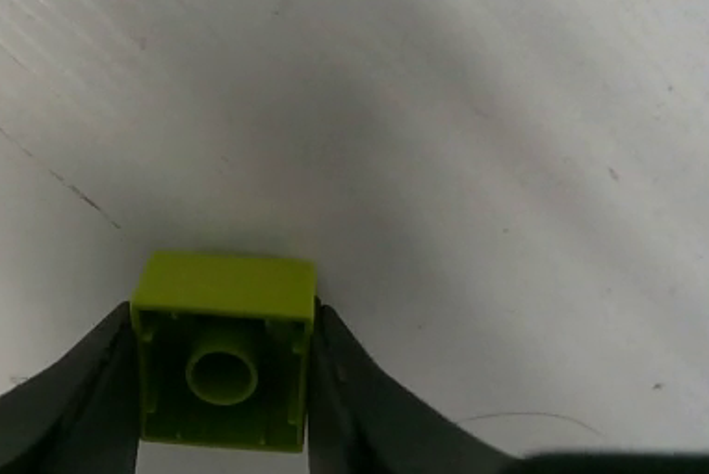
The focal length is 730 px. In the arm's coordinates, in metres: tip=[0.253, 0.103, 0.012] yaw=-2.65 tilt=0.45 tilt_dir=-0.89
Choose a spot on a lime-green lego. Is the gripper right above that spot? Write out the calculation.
Lime-green lego: at (223, 322)
Where the gripper would land: (227, 320)
Offset right in the picture: about 0.001 m
Offset up in the picture: about 0.008 m
Picture right, in the arm's axes = (cos(yaw), sin(yaw)) = (cos(-2.65), sin(-2.65)) = (-0.882, -0.472)
Picture up, in the arm's axes = (-sin(yaw), cos(yaw)) = (0.472, -0.882)
Move = offset right * picture right + offset up * picture up = 0.001 * (-0.882, -0.472) + 0.008 * (0.472, -0.882) = (0.003, -0.008) m
Target = tip + move = (0.253, 0.103) + (0.003, -0.008) = (0.256, 0.095) m
Distance to move = sqrt(0.003^2 + (-0.008)^2) = 0.009 m
Lined up (within 0.02 m)? 0.009 < 0.02, so yes
